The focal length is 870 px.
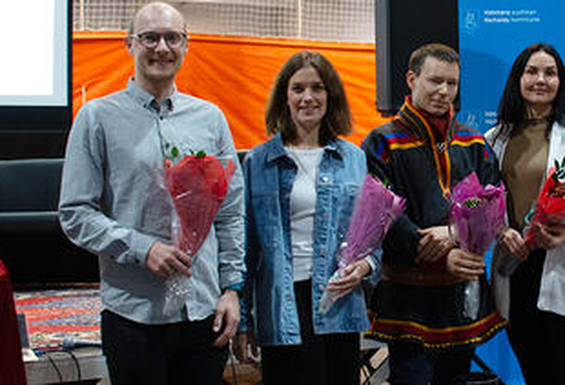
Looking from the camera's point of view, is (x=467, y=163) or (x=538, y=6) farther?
(x=538, y=6)

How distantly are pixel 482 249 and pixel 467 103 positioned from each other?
78.4 inches

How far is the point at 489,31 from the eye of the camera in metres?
4.35

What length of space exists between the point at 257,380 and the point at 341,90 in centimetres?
139

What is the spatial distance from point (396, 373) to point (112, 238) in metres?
0.91

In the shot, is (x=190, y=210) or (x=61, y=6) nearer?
(x=190, y=210)

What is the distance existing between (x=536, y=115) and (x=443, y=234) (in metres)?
0.61

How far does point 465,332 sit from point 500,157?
2.06ft

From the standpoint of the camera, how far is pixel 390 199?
2.31 m

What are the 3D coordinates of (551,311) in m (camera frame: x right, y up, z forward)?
(0.82, -0.36, 2.58)

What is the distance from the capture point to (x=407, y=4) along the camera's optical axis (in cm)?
372

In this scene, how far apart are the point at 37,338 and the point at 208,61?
4.26 m

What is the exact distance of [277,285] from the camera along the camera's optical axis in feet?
7.58

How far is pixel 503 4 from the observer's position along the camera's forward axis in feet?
14.3

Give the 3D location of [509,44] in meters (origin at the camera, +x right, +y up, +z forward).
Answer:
(1.15, 0.75, 4.35)

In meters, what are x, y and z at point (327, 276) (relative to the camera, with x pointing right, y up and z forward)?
(0.12, -0.23, 2.34)

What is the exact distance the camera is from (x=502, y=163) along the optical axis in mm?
2773

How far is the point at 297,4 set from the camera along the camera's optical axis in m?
7.29

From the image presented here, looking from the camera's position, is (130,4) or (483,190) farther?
(130,4)

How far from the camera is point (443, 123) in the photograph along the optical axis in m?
2.59

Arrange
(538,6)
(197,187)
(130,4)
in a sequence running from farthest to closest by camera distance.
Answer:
(130,4) → (538,6) → (197,187)

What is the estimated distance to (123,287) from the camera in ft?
7.17

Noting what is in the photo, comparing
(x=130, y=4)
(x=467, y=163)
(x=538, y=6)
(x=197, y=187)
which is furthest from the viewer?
(x=130, y=4)
